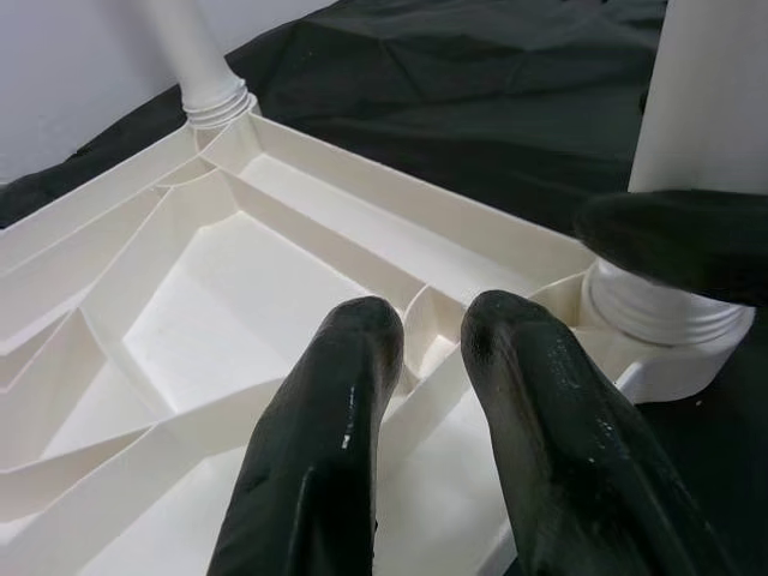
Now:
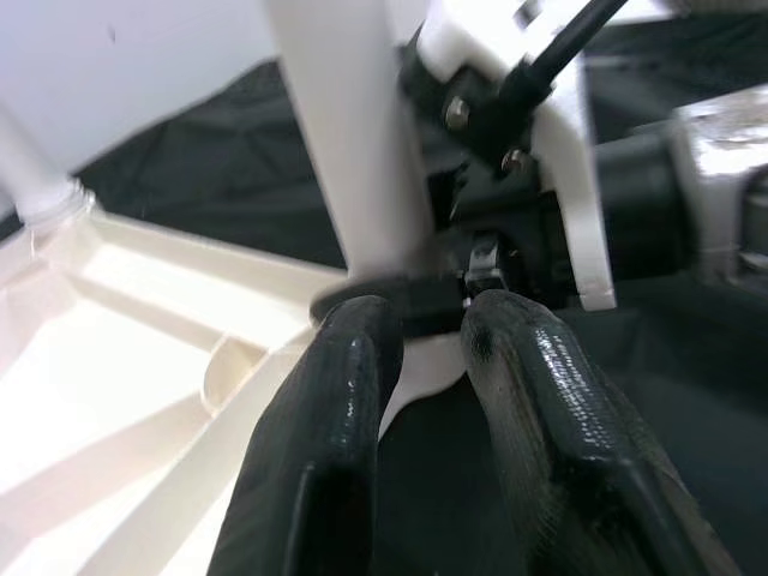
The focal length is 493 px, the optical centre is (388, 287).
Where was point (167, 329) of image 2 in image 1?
[331, 256]
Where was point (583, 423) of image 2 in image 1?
on the gripper
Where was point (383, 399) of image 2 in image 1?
on the gripper
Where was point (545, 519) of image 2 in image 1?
on the gripper
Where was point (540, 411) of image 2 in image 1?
on the gripper
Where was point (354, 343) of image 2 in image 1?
on the gripper
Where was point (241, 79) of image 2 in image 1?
out of view
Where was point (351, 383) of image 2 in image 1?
on the gripper
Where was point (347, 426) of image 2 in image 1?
on the gripper
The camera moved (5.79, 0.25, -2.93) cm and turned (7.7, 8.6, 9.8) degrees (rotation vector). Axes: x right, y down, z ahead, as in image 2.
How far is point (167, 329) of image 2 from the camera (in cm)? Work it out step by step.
In image 1: (331, 256)
Lens distortion: small
Without the rotation = (331, 256) rotated by (-7.7, -8.6, -9.8) degrees = (255, 339)
Parallax in x = 255 - 167 = 88 px
Pixels from centre = 255 - 388 = -133 px
Depth = (focal length * move right - pixels from centre * move ahead) / parallax = (493 * 5.79 - (-133) * (-2.93)) / 88 = (2854.47 - 389.69) / 88 = 2464.78 / 88 = 28.0 cm
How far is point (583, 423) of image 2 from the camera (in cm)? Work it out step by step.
In image 1: it moves with the camera, so can't triangulate
Depth by eye ≈ 5.9 cm
